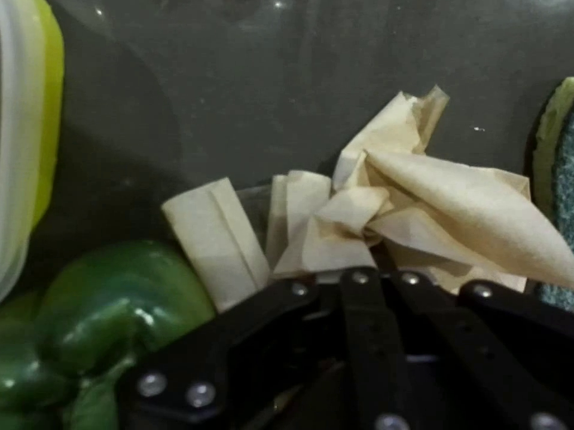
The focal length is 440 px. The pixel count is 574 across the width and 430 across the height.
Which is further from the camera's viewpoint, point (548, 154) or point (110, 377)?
point (548, 154)

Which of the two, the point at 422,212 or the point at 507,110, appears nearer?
the point at 422,212

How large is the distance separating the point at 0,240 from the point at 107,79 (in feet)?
0.262

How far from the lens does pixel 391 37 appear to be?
181 millimetres

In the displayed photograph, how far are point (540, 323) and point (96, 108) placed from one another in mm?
162

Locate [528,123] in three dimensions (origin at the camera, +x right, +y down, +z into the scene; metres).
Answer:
(0.112, -0.043, 0.206)

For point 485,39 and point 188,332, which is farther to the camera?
point 485,39

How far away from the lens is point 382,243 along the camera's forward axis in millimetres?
155

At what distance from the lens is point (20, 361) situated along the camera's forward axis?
120 mm

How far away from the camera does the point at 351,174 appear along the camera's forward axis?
16.6 cm

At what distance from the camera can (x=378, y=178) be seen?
0.538 feet

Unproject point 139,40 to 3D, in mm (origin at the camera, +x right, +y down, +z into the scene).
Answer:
(-55, -65, 163)

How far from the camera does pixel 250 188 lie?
0.191 metres

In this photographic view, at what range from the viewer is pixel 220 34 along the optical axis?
0.168 meters

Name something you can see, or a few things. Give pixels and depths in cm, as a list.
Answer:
- green pepper [122, 310]: 12.8 cm

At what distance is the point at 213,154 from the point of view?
0.183 metres

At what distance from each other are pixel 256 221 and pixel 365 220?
0.058m

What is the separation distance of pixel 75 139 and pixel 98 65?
30 mm
